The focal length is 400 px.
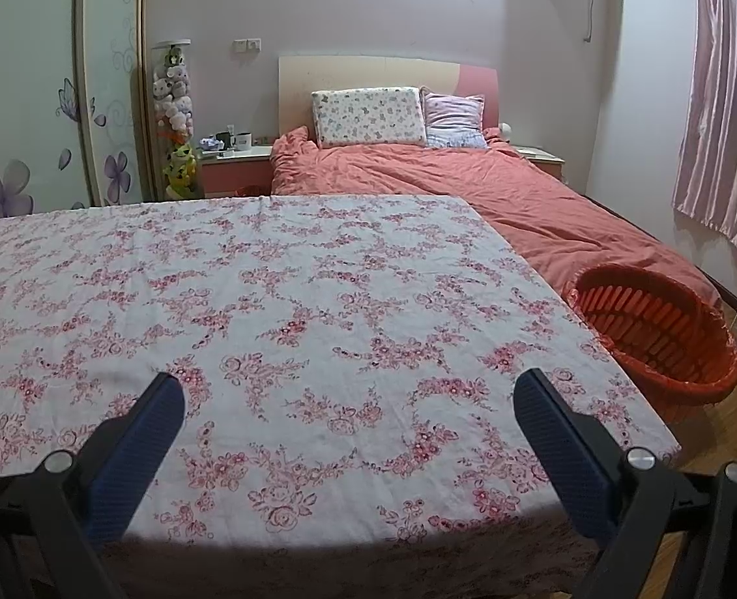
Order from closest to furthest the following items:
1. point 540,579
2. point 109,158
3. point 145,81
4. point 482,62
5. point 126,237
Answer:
point 540,579
point 126,237
point 109,158
point 145,81
point 482,62

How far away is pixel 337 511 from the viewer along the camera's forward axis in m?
0.212

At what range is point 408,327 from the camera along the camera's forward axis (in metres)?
0.371

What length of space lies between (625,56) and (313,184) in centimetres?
278.5

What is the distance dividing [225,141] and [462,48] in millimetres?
1673

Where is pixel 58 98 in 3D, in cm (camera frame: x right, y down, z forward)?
(-122.7, -76.9, 107.9)

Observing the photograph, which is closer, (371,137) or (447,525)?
(447,525)

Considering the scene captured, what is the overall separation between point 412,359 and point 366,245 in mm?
222

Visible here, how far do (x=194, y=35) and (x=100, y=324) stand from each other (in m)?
2.349

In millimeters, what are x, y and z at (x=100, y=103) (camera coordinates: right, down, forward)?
(-1260, -899, 1404)

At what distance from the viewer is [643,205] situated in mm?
2477

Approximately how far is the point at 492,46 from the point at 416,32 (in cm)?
57.4

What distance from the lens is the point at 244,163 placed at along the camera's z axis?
81.01 inches

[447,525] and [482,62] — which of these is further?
[482,62]

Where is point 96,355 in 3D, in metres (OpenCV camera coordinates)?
(-0.242, 0.055, 0.298)

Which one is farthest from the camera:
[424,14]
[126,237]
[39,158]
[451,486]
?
[424,14]

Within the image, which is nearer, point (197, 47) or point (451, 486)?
point (451, 486)

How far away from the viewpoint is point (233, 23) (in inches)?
74.30

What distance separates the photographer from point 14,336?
0.297 meters

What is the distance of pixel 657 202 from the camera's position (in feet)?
7.677

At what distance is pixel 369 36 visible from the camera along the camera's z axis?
6.932 feet

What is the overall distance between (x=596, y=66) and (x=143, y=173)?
345.4 cm

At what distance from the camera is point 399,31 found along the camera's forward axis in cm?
213.0
